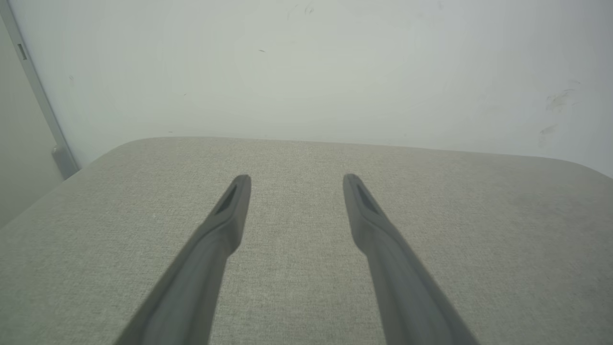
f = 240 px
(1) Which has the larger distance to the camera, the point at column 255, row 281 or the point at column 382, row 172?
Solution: The point at column 382, row 172
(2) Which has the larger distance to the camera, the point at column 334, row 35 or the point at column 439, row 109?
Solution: The point at column 439, row 109
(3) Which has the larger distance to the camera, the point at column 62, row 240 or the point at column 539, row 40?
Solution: The point at column 539, row 40
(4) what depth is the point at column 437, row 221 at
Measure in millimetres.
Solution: Around 302 mm
